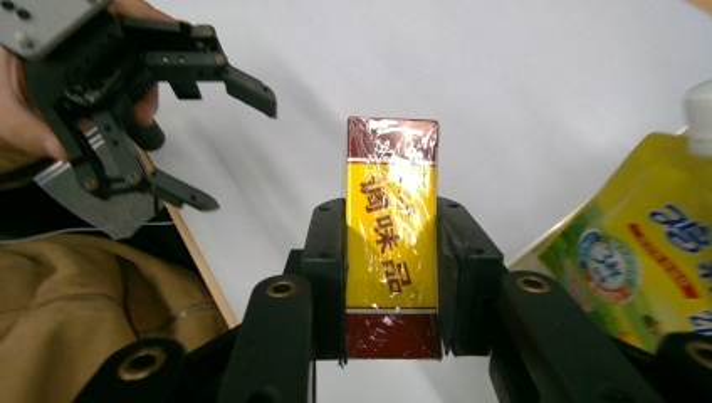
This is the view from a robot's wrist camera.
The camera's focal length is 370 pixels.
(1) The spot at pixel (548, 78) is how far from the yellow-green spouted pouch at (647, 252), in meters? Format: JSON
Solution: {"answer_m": 0.222}
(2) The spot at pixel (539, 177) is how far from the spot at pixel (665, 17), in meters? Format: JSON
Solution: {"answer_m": 0.201}
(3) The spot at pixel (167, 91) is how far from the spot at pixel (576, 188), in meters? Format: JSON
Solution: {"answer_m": 0.439}
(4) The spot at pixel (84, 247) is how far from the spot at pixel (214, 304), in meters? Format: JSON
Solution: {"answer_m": 0.146}
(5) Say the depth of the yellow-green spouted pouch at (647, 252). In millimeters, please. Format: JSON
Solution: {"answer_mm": 174}
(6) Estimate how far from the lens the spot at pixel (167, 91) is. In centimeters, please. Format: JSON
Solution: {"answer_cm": 42.5}
